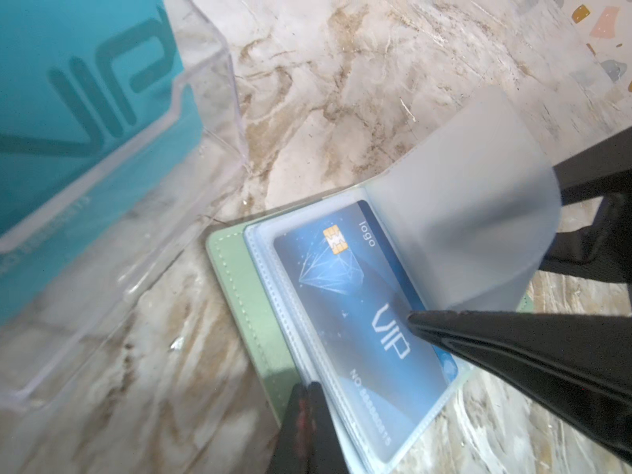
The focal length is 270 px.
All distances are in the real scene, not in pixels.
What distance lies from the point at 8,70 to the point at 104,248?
0.049 metres

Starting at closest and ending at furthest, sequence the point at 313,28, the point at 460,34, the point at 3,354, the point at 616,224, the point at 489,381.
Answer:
1. the point at 3,354
2. the point at 616,224
3. the point at 489,381
4. the point at 313,28
5. the point at 460,34

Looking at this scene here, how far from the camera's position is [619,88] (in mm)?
443

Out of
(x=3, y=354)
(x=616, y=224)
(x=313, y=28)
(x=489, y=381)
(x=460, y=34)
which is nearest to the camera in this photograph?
(x=3, y=354)

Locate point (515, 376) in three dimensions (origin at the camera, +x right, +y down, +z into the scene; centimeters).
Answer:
(7.2, 4.7, 9.7)

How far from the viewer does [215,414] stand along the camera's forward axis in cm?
8.6

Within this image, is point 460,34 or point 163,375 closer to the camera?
point 163,375

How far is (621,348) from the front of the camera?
0.211 feet

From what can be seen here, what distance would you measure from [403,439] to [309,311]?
5.7cm

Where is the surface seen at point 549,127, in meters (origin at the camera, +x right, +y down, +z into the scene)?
(0.230, -0.101, 0.279)

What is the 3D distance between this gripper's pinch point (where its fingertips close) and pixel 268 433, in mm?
15

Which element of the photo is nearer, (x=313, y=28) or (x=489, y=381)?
(x=489, y=381)

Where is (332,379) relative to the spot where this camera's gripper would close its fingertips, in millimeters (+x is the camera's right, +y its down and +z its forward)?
(10, -6, 4)

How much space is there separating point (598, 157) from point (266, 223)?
0.116 m

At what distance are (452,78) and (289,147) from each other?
17.9 centimetres

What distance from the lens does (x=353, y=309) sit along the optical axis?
0.351 ft

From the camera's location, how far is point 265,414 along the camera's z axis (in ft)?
0.301

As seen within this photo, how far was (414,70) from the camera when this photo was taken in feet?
0.697

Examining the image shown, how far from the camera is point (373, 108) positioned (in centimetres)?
17.7

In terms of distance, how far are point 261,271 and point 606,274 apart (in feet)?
0.478

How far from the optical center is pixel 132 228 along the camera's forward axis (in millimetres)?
93

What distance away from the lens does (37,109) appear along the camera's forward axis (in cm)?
6.0

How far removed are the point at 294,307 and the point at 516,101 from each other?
0.301 m

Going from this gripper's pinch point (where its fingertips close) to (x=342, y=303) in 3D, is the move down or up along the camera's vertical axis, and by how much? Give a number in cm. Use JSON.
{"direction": "up", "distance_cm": 3.0}

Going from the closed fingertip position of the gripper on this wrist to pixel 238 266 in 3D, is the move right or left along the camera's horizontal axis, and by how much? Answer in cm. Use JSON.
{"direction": "left", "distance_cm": 2.5}

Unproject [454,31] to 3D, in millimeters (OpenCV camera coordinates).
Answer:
(130, -181, 266)
